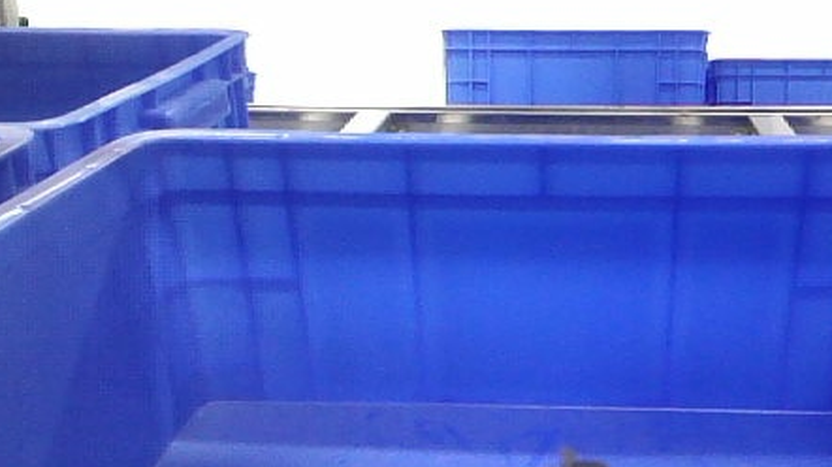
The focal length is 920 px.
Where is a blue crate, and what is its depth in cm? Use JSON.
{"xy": [494, 68], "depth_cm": 151.6}
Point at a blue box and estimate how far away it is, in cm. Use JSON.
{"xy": [735, 80], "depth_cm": 184.4}
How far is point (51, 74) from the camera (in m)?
0.81
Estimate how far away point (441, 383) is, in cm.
52.9
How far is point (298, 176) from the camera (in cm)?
48.4
